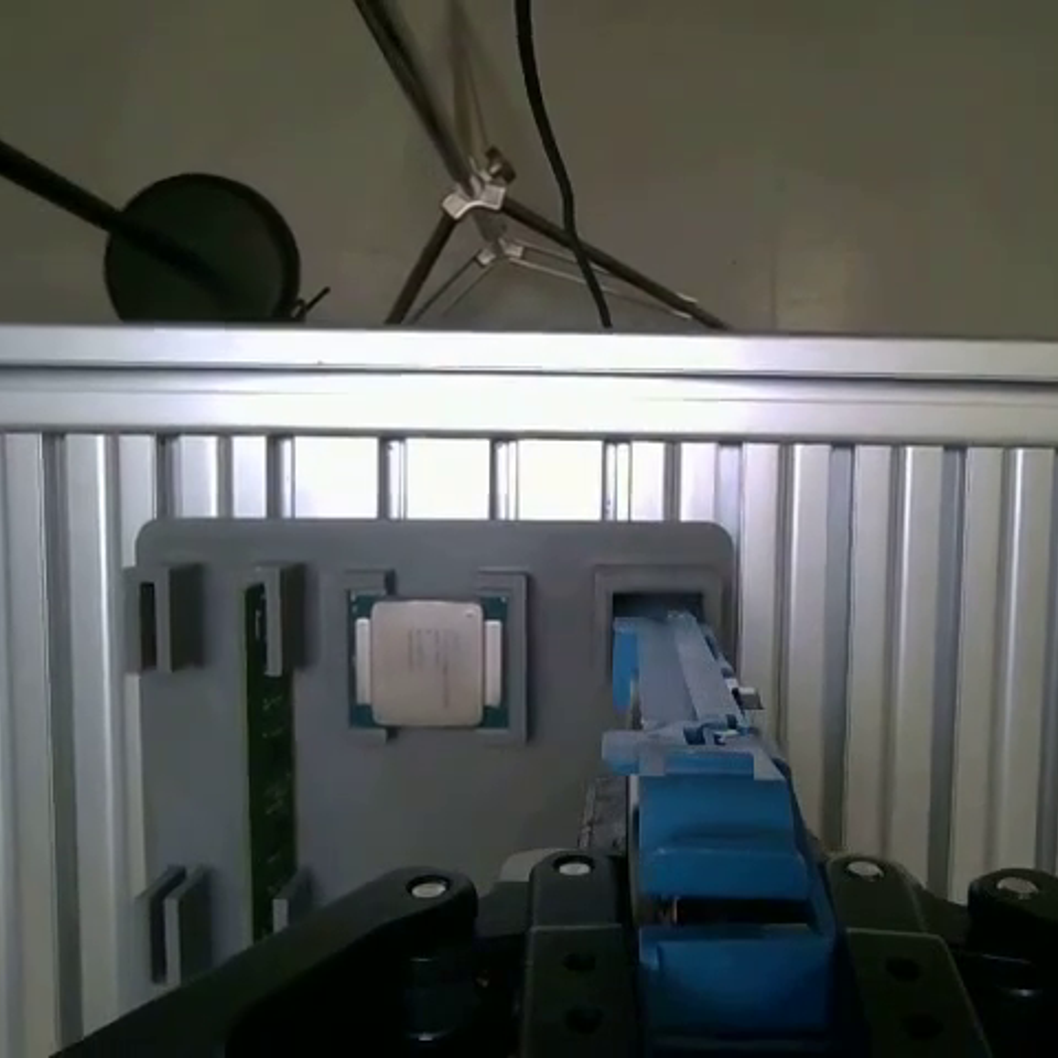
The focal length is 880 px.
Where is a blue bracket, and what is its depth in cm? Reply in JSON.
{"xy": [737, 935], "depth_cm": 10.1}
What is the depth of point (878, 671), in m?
0.313
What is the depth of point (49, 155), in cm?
108.1
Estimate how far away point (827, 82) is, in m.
1.115
